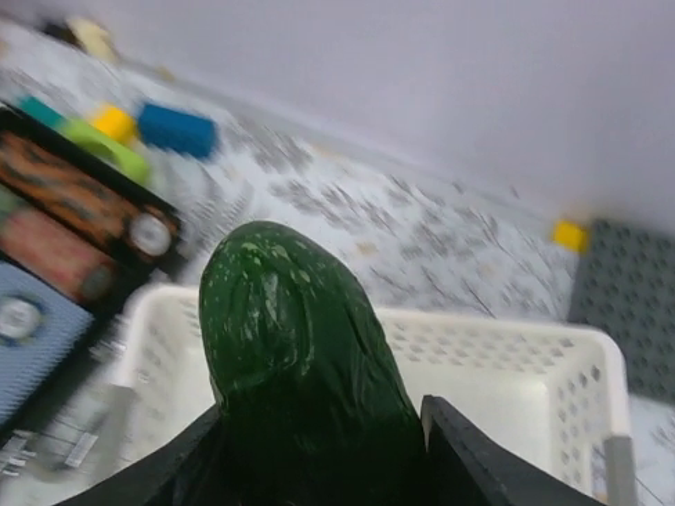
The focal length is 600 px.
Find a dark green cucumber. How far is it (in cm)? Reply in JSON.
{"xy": [300, 322], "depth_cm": 10.4}
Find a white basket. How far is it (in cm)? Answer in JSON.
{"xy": [527, 373], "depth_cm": 42.4}
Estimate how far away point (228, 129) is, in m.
0.508
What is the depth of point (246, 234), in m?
0.113
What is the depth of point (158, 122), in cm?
46.7
